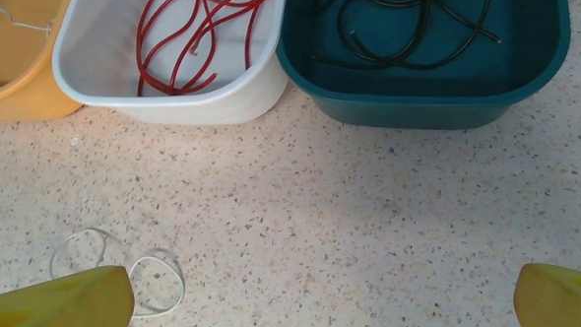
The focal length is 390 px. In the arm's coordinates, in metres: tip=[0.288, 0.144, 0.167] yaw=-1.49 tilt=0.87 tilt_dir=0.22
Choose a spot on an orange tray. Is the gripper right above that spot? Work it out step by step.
Orange tray: at (30, 21)
Where the gripper would land: (363, 297)
Error right in the picture ≈ -0.304 m
Error up in the picture ≈ 0.247 m
Picture right, in the arm's axes = (cos(yaw), sin(yaw)) = (cos(-1.49), sin(-1.49)) = (0.081, -0.997)
Picture up, in the arm's axes = (-sin(yaw), cos(yaw)) = (0.997, 0.081)
Move = error right × picture right + error up × picture up = -0.304 × (0.081, -0.997) + 0.247 × (0.997, 0.081) = (0.222, 0.323) m
Goal = tip + move = (0.288, 0.144) + (0.222, 0.323) = (0.510, 0.467) m
Length of the move = √(0.222² + 0.323²) = 0.392 m
Lined up (within 0.02 m)? 0.392 ≥ 0.02, so no
